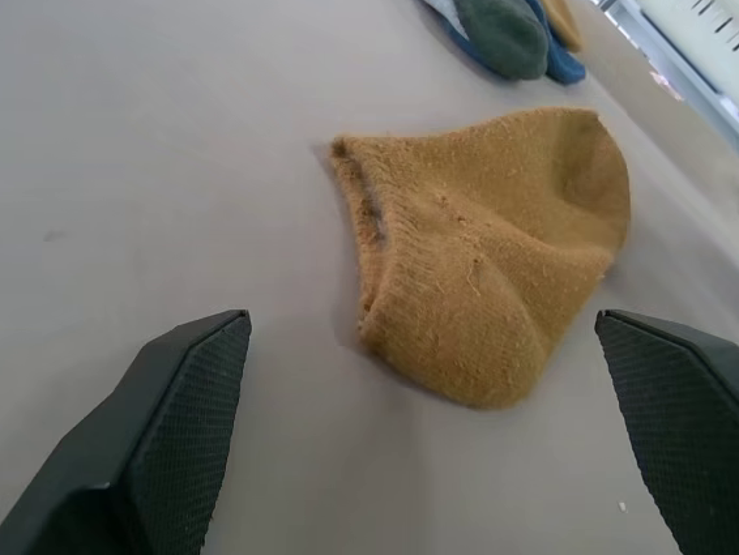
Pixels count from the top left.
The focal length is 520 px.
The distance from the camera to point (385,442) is 11.0 cm.
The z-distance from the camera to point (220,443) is 8.2 cm.
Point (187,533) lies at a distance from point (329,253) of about 7.7 cm.
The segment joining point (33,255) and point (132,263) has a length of 1.7 cm.
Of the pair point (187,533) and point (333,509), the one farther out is point (333,509).
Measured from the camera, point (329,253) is 13.2 cm away.
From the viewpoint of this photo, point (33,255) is 9.3 cm away.
